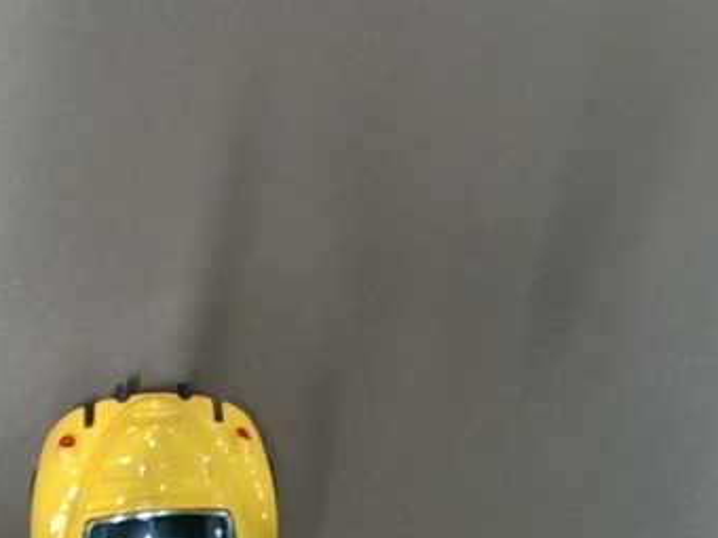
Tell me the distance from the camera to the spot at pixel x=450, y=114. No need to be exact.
18 cm
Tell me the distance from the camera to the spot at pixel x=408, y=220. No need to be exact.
17 cm
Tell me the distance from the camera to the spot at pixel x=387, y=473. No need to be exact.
18 cm
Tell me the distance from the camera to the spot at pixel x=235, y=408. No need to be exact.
16 cm
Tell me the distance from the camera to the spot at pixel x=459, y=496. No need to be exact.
18 cm
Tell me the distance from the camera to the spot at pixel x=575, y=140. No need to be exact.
18 cm
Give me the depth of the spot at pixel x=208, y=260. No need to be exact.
16 cm
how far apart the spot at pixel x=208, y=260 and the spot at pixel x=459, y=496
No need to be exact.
8 cm
